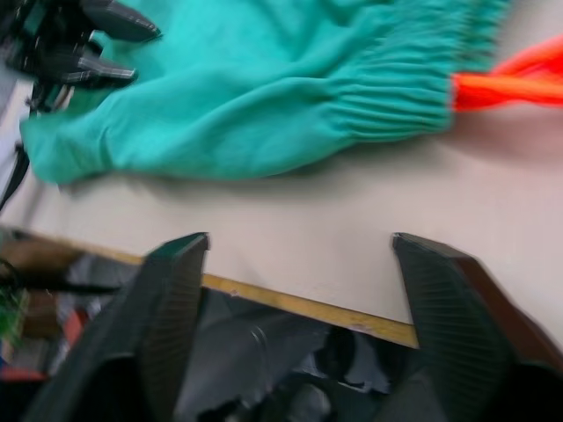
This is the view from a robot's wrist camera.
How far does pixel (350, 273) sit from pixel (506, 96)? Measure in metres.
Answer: approximately 0.072 m
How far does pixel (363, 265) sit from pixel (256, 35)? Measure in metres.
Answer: approximately 0.119 m
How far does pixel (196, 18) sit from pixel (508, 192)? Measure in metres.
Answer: approximately 0.192 m
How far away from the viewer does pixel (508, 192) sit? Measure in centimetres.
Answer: approximately 9.8 cm
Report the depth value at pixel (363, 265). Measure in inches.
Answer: approximately 4.7 in
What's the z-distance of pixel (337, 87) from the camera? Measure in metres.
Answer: approximately 0.109 m
